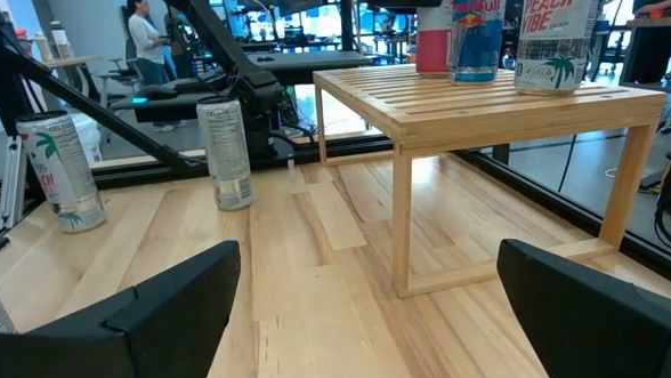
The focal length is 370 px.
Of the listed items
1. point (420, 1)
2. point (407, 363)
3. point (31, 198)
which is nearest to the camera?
point (407, 363)

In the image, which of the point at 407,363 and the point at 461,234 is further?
the point at 461,234

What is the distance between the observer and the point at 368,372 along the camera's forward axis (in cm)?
27.4

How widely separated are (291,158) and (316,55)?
71.3 cm

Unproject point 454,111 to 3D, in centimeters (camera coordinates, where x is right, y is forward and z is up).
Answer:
(9.8, 30.3, 6.4)

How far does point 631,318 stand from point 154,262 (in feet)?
1.486

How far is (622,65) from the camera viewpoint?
3.647 m

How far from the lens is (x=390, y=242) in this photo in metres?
0.437

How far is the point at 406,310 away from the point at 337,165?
1.289 feet

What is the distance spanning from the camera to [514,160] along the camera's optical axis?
2920 mm

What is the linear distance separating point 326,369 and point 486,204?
336 mm

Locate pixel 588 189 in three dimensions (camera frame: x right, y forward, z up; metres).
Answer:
(1.675, 2.406, -0.001)

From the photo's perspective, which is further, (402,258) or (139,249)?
(139,249)

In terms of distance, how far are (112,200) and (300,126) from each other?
0.390 m

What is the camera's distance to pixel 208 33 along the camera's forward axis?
0.635 meters

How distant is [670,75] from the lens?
139.07 inches

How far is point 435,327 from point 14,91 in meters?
0.679

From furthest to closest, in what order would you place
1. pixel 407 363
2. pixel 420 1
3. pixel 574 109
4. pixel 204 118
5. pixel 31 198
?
1. pixel 31 198
2. pixel 204 118
3. pixel 420 1
4. pixel 574 109
5. pixel 407 363

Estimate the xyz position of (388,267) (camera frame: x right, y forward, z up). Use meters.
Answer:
(0.057, 0.392, -0.084)

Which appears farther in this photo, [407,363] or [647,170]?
[647,170]

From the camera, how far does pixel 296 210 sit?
526mm

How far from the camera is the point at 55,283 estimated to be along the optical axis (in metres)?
0.400

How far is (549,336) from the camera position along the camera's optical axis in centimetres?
8.4
